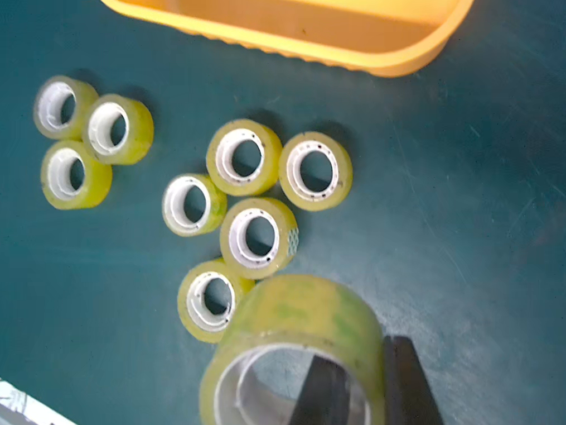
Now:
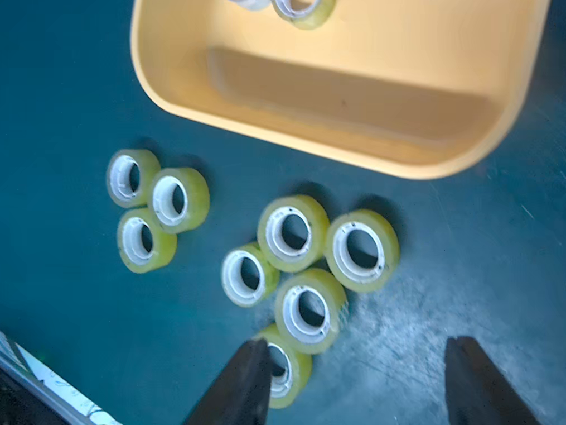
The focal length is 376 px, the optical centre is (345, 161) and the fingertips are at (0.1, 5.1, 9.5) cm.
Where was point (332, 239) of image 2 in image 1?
[286, 160]
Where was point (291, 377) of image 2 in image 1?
[234, 306]
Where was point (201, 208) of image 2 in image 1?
[144, 141]
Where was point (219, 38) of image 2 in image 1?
out of view
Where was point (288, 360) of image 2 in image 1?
[231, 290]
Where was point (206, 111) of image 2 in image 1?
[160, 16]
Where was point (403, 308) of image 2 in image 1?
[355, 232]
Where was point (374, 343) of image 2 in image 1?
[323, 269]
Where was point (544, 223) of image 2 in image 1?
[489, 141]
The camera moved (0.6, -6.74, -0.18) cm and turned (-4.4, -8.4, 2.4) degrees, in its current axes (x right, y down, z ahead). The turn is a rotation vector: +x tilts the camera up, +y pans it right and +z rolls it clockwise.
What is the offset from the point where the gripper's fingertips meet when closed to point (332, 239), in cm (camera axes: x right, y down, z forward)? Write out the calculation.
Same point in image 1: (286, 160)
Lens distortion: small
Corrected for the turn = (286, 160) rotated by (4.4, 8.4, -2.4) degrees = (341, 133)
Shift in y = 133 - 239 = -106 px
Pixels from centre = 133 - 161 = -28 px
Depth = (focal length * move down - pixels from centre * move ahead) / shift = (376 * (-6.74) - (-28) * (-0.18)) / (-106) = (-2534.24 - 5.04) / (-106) = -2539.28 / (-106) = 24.0 cm
Right of the camera ≈ -0.8 cm
Down from the camera ≈ 4.7 cm
From the fingertips = (right, down, depth) - fingertips = (-0.8, 4.7, 24.0) - (0.1, 5.1, 9.5) = (-0.9, -0.4, 14.5) cm
Between the fingers? no
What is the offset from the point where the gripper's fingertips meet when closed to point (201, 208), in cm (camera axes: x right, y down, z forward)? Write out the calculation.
Same point in image 1: (144, 141)
Lens distortion: small
Corrected for the turn = (144, 141) rotated by (4.4, 8.4, -2.4) degrees = (208, 121)
Shift in y = 121 - 208 = -87 px
Pixels from centre = 121 - 161 = -40 px
Depth = (focal length * move down - pixels from centre * move ahead) / shift = (376 * (-6.74) - (-40) * (-0.18)) / (-87) = (-2534.24 - 7.2) / (-87) = -2541.44 / (-87) = 29.2 cm
Right of the camera ≈ -11.2 cm
Down from the camera ≈ 3.4 cm
From the fingertips = (right, down, depth) - fingertips = (-11.2, 3.4, 29.2) - (0.1, 5.1, 9.5) = (-11.3, -1.7, 19.7) cm
Between the fingers? no
